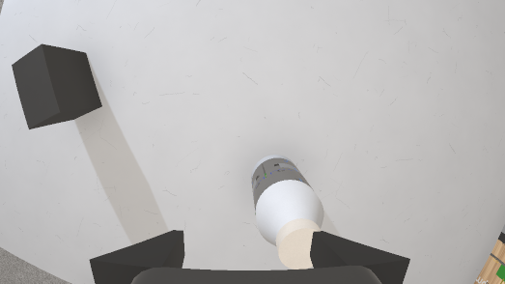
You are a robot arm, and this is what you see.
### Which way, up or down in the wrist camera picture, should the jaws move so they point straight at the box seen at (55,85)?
up

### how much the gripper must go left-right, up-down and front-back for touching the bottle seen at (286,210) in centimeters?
right 2.7 cm / up 0.3 cm / forward 4.0 cm

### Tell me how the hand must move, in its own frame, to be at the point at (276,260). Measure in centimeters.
right 4.6 cm / down 11.5 cm / forward 16.3 cm

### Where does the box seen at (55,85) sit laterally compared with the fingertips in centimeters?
left 16.3 cm

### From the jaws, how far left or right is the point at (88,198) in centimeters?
left 18.7 cm

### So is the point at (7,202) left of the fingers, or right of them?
left

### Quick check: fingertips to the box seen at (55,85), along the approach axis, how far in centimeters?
8.4 cm

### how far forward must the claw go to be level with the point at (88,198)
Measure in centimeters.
16.6 cm

